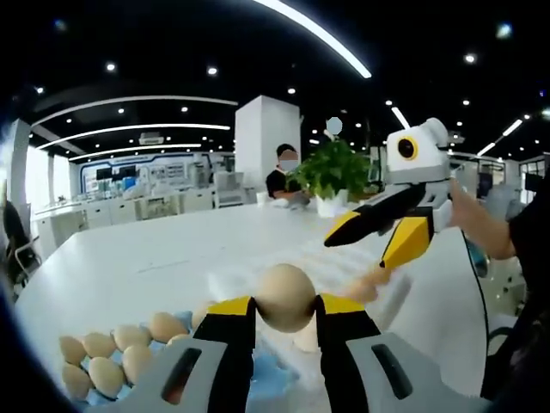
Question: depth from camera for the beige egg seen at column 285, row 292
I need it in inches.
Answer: That's 3.7in.

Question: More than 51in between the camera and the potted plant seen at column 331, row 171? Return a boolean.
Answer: false

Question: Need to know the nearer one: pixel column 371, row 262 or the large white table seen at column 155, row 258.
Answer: Pixel column 371, row 262 is closest.

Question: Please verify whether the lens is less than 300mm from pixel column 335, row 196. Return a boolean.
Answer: false

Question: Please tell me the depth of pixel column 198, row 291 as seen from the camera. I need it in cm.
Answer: Somewhere near 27.5cm.

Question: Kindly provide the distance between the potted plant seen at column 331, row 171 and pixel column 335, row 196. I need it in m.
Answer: That's roughly 0.128m.

